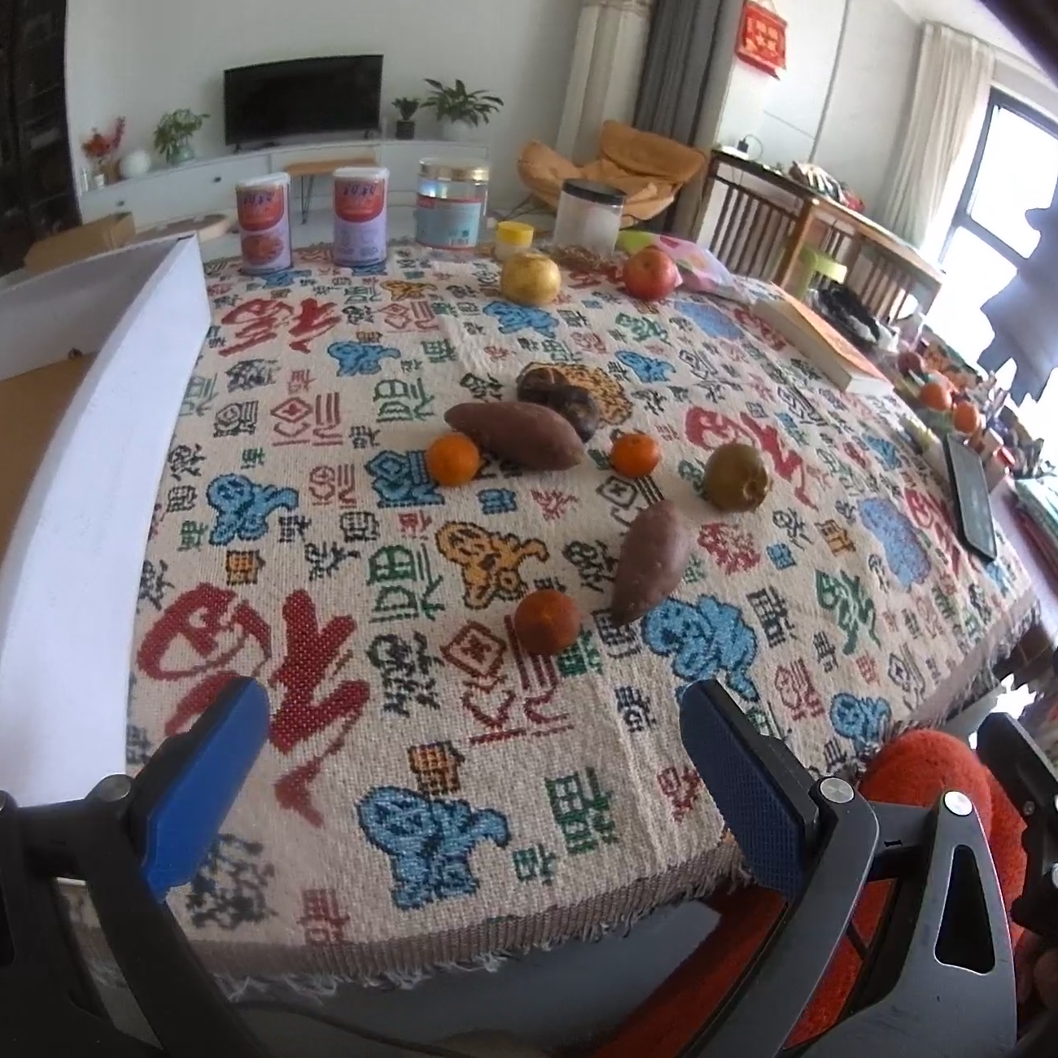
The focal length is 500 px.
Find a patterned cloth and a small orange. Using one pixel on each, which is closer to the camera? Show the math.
Patterned cloth: pixel (448, 795), depth ≈ 19.5 cm
Small orange: pixel (452, 456), depth ≈ 29.5 cm
Depths: 19.5 < 29.5
Answer: patterned cloth
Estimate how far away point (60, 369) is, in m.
0.355
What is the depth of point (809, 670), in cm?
24.7
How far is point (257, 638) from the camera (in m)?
0.231
